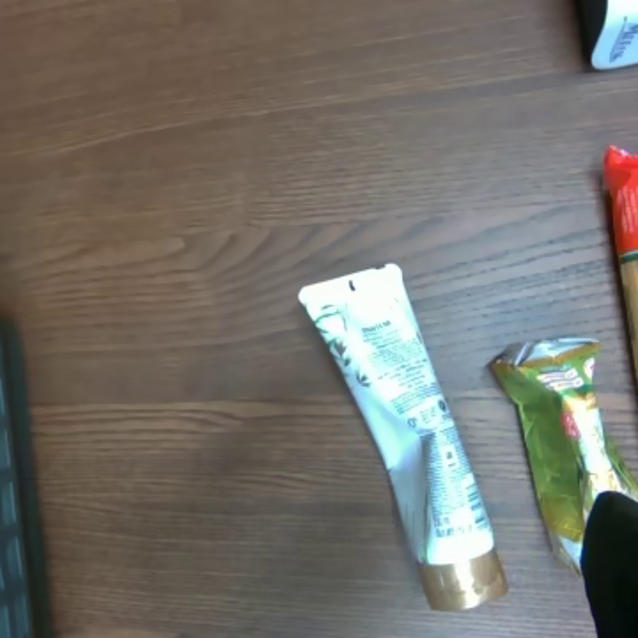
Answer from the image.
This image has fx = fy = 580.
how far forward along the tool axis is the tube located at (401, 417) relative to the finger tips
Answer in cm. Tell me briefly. 21.4 centimeters ahead.
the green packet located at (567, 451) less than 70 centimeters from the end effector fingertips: Yes
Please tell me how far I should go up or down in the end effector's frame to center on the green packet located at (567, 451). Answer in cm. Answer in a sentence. The gripper should go 13.5 centimeters down.
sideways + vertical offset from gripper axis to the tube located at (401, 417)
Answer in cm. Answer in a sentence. Move 7.8 centimeters to the right and 13.2 centimeters down.
